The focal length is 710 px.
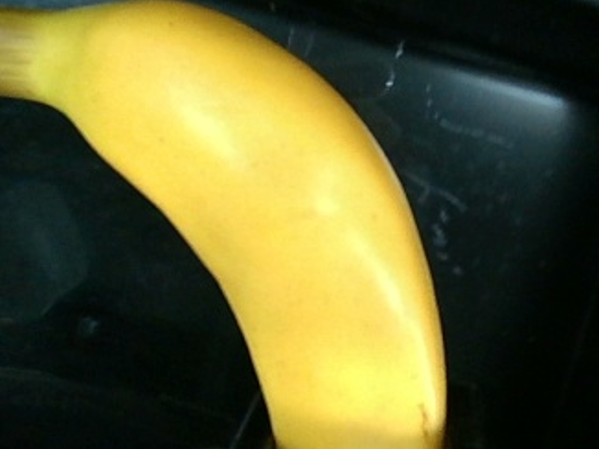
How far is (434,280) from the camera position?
0.726 ft

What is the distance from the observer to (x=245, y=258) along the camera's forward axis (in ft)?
0.429

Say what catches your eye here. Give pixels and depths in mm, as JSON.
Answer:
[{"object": "banana", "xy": [280, 229], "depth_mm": 127}]

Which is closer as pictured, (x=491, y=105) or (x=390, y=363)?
(x=390, y=363)

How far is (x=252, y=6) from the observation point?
20.4 cm

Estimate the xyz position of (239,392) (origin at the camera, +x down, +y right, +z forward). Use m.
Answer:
(0.052, -0.017, 0.230)

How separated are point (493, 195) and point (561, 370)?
64mm

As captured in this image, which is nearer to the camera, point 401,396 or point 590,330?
point 401,396

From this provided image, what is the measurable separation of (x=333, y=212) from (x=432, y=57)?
0.327 ft

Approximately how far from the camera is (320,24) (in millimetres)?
204

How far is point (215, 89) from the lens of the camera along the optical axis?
126 millimetres

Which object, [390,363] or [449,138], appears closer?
[390,363]

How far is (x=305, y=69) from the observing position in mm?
134

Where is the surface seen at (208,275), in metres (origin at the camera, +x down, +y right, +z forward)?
(0.015, -0.026, 0.222)

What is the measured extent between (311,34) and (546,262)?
10.2cm

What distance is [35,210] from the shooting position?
0.219 m

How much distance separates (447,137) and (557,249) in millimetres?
51

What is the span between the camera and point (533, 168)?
0.698 ft
